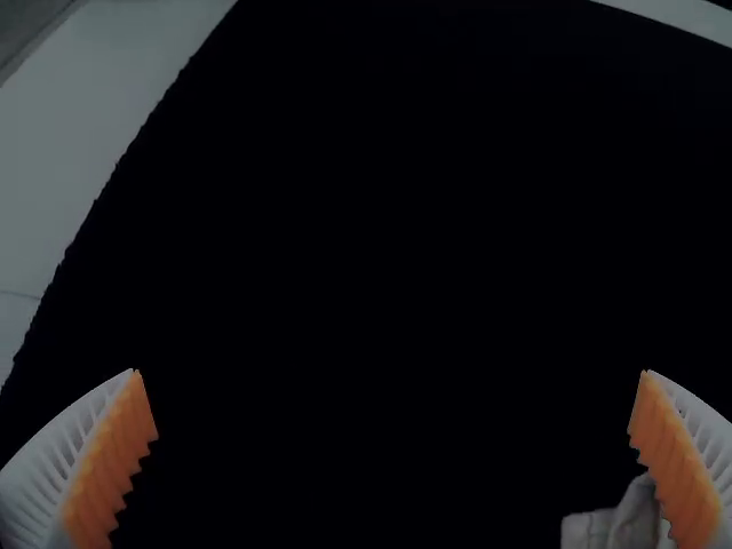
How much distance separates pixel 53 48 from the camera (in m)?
0.50

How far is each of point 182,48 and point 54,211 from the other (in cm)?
22.5

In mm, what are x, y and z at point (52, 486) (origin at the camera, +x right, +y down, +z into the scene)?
(-59, 34, 87)

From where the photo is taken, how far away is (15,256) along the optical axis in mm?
320

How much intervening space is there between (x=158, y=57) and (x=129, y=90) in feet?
0.20

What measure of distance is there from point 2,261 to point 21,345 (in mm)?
85

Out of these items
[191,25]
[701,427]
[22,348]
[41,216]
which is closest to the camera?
[701,427]

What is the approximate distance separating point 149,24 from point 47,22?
0.819ft

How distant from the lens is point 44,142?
1.291 ft

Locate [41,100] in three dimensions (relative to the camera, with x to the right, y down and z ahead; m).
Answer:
(-0.306, -0.159, 0.433)

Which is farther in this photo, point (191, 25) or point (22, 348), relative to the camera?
point (191, 25)

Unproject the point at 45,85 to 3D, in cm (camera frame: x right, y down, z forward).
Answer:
(-31.6, -17.9, 44.9)

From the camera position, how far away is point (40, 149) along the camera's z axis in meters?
0.39

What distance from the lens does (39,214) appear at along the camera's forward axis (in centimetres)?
34.5

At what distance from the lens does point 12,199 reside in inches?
13.83

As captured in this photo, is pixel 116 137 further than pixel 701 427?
Yes

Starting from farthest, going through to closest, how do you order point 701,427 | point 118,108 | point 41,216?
1. point 118,108
2. point 41,216
3. point 701,427

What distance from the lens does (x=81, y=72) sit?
0.46 meters

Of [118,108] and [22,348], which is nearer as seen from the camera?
[22,348]

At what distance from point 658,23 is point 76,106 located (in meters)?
0.67

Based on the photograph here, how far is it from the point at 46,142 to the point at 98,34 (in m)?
0.19

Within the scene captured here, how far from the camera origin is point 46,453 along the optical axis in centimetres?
9.2

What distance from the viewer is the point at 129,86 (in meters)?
0.45
